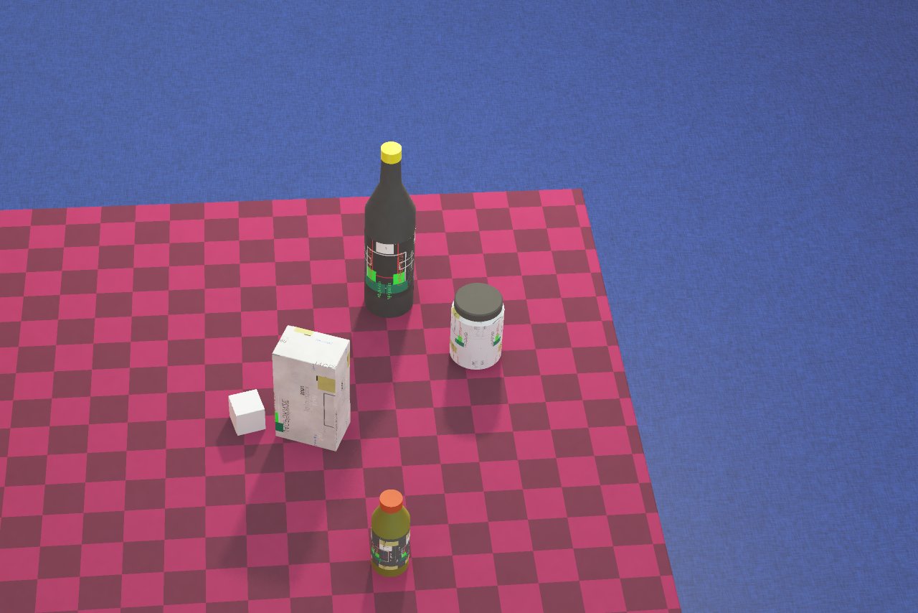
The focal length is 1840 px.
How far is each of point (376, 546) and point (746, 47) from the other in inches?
100.96

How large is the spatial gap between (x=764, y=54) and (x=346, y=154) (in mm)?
1126

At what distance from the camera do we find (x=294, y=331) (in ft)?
8.358

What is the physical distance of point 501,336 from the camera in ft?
8.937

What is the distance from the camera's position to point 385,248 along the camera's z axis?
2719 mm

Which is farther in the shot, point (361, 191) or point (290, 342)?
point (361, 191)

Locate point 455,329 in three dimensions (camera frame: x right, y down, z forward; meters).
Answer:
(-0.006, 0.033, 2.701)

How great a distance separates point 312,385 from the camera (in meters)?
2.534

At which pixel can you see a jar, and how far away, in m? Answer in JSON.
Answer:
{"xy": [476, 326], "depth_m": 2.673}

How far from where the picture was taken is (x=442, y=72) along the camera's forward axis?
4516mm

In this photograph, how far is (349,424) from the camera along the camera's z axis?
2651 mm

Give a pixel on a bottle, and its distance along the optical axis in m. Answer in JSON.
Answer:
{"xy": [389, 240], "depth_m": 2.708}

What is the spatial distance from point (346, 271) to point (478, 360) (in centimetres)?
29.8

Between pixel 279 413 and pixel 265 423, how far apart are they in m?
0.060

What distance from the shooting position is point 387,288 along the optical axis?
9.099 ft

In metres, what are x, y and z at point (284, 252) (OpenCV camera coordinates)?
(-0.278, -0.086, 2.916)

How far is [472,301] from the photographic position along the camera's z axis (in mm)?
2683

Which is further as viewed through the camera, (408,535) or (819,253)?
(819,253)

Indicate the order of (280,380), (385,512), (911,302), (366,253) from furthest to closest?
(911,302)
(366,253)
(280,380)
(385,512)
